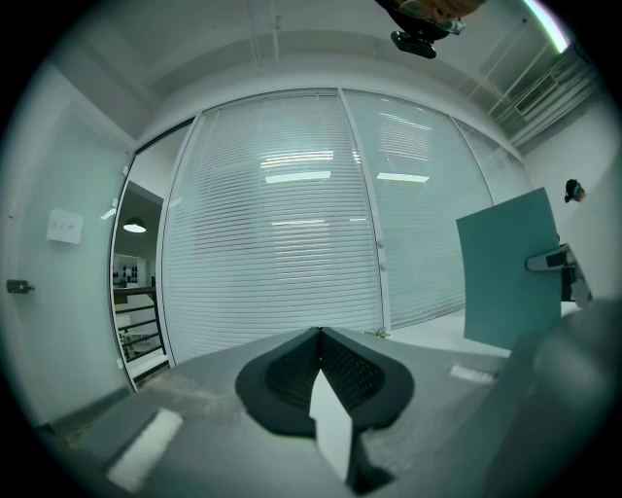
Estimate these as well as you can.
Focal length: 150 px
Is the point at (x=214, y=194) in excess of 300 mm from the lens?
Yep.

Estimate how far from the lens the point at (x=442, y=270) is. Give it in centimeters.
I'd say 56.7 cm.

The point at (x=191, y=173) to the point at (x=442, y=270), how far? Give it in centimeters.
I'd say 147.4 cm.

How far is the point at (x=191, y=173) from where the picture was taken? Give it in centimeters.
That's 68.2 cm.

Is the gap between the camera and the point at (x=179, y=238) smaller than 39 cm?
Nope.

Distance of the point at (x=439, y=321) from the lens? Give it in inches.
Somewhere near 19.5 in.

